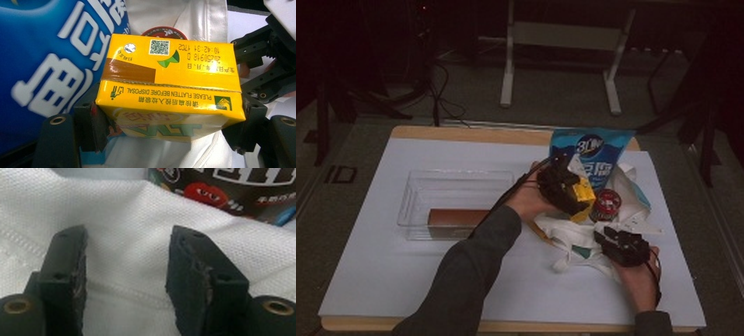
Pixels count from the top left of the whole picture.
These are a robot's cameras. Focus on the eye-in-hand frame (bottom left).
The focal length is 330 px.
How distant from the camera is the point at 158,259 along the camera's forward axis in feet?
0.31

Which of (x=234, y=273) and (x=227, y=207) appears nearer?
(x=234, y=273)

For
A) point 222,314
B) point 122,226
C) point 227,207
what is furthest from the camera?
point 227,207

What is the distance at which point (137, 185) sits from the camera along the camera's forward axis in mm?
93

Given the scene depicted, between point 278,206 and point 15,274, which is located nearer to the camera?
point 15,274

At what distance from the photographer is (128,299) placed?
94mm

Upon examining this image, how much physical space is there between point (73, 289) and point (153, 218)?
38 millimetres

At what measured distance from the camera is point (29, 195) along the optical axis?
8.6 centimetres

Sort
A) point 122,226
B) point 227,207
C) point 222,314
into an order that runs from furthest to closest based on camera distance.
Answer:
1. point 227,207
2. point 122,226
3. point 222,314

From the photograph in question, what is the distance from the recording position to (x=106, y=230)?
0.306 ft

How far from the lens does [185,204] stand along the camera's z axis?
101 mm

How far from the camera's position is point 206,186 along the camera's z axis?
0.361ft

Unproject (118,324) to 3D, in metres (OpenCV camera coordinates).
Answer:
(-0.008, 0.020, 0.091)

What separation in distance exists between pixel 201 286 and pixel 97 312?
32 millimetres

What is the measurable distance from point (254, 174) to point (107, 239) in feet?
0.15

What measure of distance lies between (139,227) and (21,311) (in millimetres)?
44

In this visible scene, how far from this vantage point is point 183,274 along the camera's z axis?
83 mm

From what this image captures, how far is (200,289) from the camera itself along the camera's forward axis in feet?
0.24

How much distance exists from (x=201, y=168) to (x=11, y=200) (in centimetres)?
6.0

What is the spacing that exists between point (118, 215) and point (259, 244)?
3.9cm

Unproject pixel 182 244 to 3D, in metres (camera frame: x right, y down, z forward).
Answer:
(0.008, -0.002, 0.085)

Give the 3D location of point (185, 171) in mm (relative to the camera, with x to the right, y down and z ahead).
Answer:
(12, -26, 110)

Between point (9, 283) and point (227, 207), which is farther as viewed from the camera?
point (227, 207)
